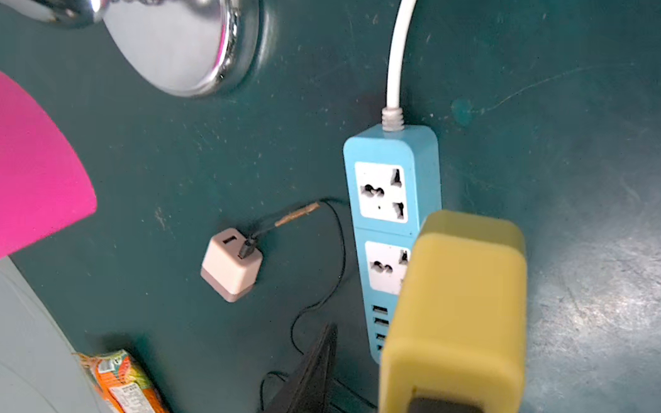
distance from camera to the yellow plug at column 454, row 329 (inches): 2.9
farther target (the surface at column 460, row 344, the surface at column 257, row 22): surface at column 257, row 22
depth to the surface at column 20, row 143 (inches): 9.5
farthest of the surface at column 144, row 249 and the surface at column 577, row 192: surface at column 144, row 249
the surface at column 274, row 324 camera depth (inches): 16.7
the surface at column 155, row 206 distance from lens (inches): 18.7
